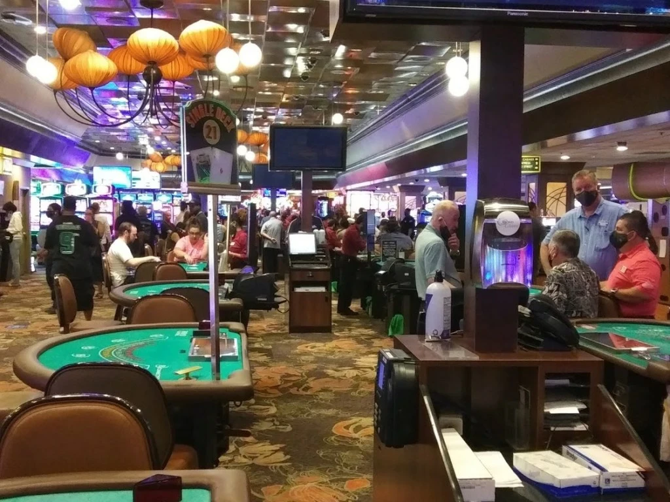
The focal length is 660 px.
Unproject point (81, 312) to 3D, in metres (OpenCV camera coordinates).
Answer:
(-3.87, 0.94, 10.10)

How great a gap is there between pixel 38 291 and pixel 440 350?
37.1 feet

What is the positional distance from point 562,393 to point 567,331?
0.23 metres

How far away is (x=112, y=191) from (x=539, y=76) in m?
14.5

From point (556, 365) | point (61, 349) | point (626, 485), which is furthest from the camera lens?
point (61, 349)

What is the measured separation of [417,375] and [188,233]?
611cm

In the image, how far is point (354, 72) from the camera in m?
10.5

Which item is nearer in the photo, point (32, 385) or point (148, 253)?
point (32, 385)

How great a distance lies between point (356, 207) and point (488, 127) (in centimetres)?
2262

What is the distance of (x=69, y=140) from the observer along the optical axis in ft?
49.3

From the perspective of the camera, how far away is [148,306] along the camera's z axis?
14.4ft

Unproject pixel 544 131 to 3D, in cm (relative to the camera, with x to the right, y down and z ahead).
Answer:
(253, -144, 799)

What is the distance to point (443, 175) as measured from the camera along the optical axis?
58.2 ft

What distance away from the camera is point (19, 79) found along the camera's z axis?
409 inches

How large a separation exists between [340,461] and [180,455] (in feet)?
4.93

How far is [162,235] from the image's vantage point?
14383 mm

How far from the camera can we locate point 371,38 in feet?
9.02

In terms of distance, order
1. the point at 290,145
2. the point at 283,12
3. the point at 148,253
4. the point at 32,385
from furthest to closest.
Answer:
the point at 148,253 > the point at 290,145 > the point at 283,12 > the point at 32,385

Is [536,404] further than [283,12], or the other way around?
[283,12]

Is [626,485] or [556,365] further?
[556,365]

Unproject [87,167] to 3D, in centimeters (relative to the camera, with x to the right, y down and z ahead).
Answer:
(-810, -275, 2164)

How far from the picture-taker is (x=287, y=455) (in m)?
4.18

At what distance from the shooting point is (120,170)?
791 inches
